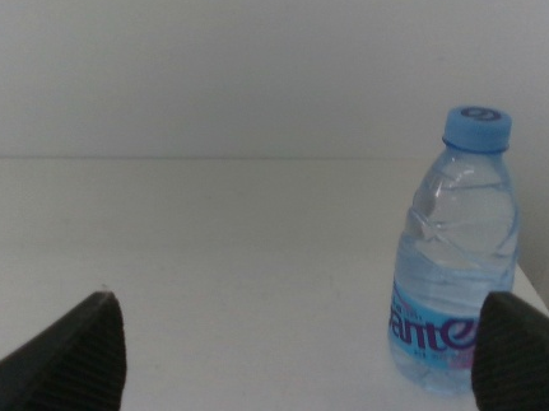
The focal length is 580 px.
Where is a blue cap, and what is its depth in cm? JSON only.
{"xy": [478, 125], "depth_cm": 27.5}
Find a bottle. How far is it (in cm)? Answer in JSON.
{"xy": [457, 256], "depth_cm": 29.8}
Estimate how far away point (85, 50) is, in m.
0.596
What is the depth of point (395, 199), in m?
0.556
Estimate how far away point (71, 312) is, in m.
0.105
